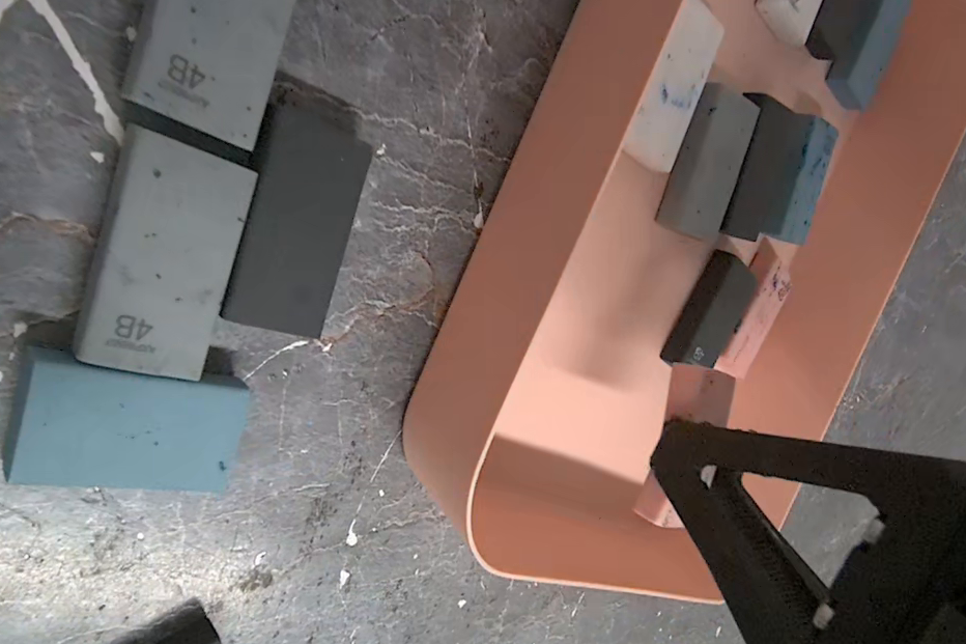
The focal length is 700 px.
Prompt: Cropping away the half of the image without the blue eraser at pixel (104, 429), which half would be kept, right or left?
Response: Left.

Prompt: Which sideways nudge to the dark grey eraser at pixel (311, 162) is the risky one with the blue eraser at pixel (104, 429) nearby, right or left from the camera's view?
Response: Left.

